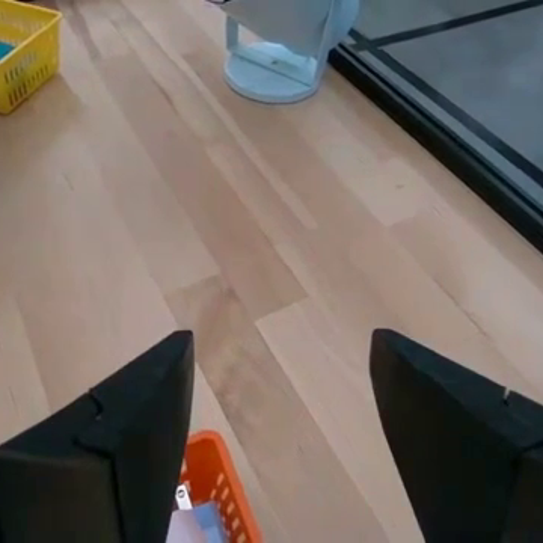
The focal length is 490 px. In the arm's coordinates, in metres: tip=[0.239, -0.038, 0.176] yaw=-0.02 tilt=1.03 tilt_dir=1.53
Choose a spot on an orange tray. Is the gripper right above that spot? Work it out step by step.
Orange tray: at (208, 475)
Spot straight below the gripper: (257, 502)
Error right in the image: about -0.023 m
Error up in the image: about 0.017 m
Image right, in the arm's axes = (cos(yaw), sin(yaw)) = (cos(-0.02), sin(-0.02)) = (1.000, -0.020)
Image up, in the arm's axes = (-sin(yaw), cos(yaw)) = (0.020, 1.000)
Move = error right * image right + error up * image up = -0.023 * (1.000, -0.020) + 0.017 * (0.020, 1.000) = (-0.023, 0.017) m
Target = tip + move = (0.239, -0.038) + (-0.023, 0.017) = (0.216, -0.021) m
Distance to move = sqrt((-0.023)^2 + 0.017^2) = 0.029 m
Lined up (within 0.02 m)? 0.029 >= 0.02, so no
